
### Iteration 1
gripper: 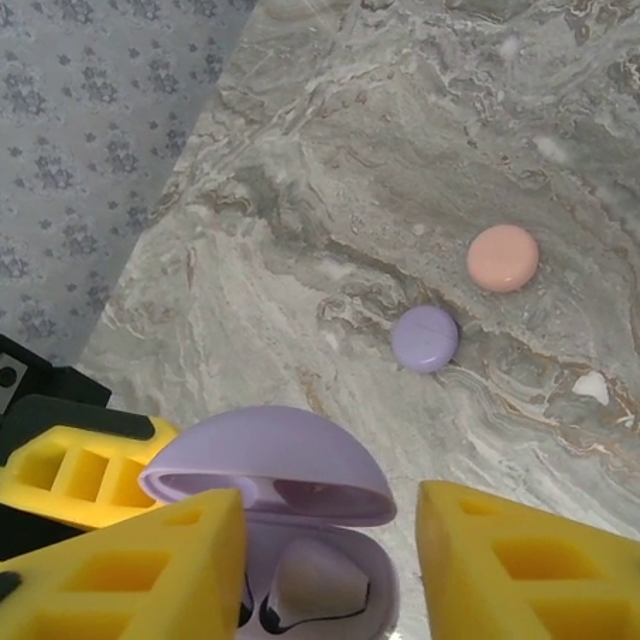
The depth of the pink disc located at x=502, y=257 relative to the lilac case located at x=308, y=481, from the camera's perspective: farther.
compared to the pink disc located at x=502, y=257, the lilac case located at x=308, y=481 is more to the left in this shot.
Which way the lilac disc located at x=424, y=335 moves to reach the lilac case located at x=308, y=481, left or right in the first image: left.

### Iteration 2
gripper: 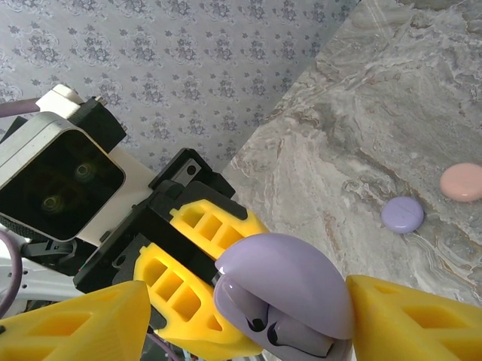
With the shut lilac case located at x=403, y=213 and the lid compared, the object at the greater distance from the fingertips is the shut lilac case.
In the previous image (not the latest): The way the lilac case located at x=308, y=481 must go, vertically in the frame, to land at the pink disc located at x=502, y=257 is up.
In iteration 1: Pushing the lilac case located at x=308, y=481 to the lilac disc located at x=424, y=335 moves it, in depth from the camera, farther

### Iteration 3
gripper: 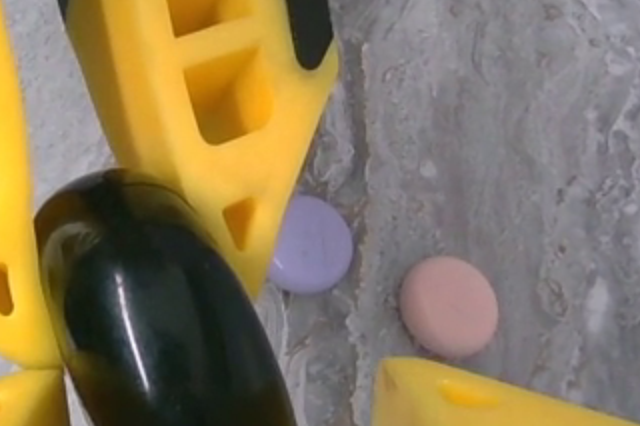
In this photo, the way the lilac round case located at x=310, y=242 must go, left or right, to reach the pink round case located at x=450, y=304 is right.
